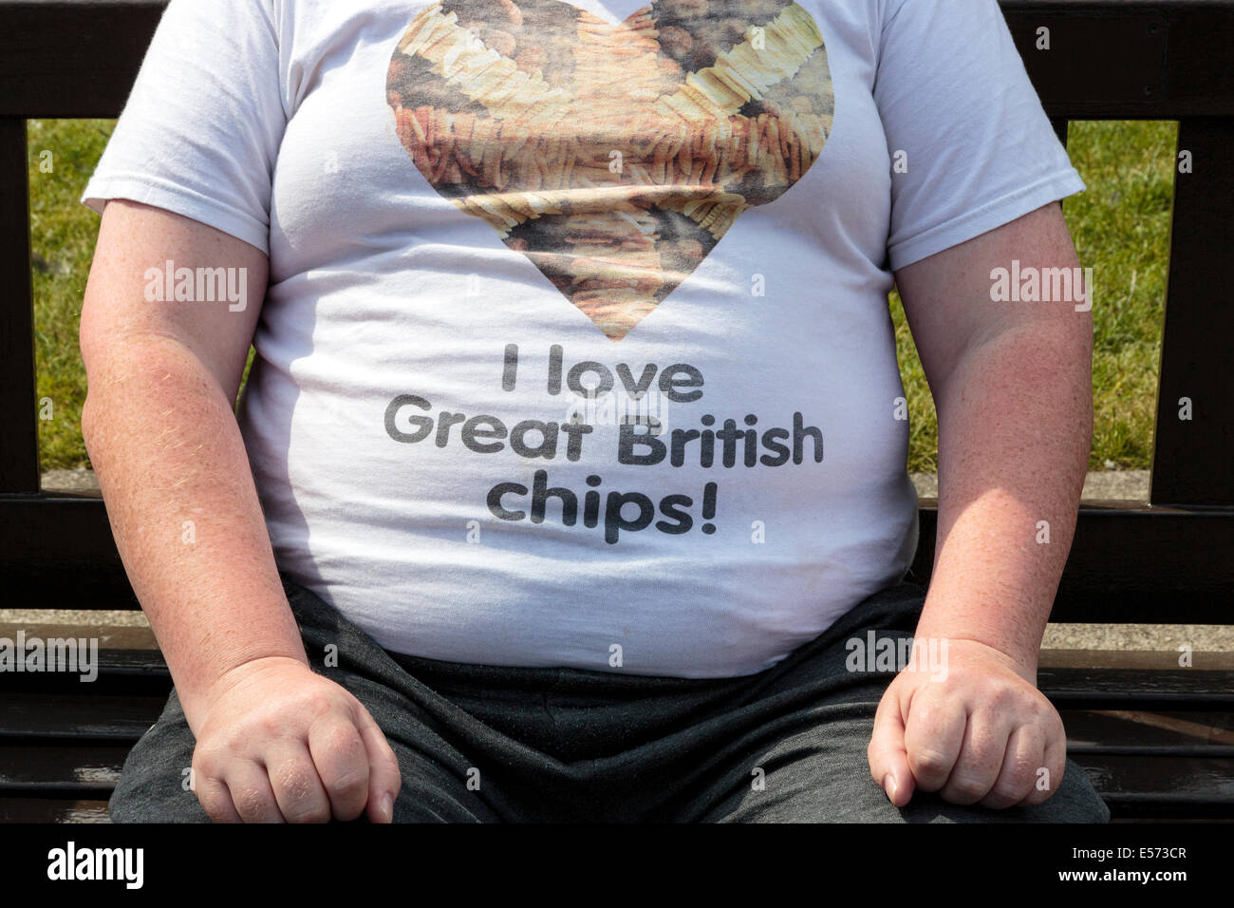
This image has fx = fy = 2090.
[request] The dark grey trousers at (606,736) — depth in feet? Format: JSON
[reply] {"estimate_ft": 4.0}
